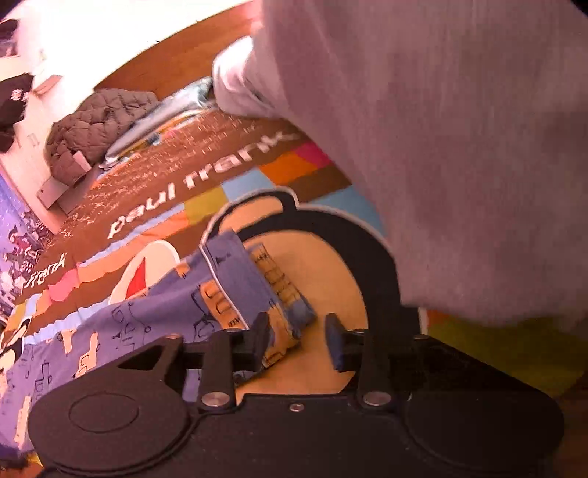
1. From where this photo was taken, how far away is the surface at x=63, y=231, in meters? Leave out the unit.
0.630
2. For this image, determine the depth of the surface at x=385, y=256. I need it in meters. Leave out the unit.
0.188
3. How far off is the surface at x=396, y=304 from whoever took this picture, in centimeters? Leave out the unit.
16.1
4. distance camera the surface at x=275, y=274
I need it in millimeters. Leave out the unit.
194
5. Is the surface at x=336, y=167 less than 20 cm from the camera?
no
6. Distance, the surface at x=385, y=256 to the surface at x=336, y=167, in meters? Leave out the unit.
0.145
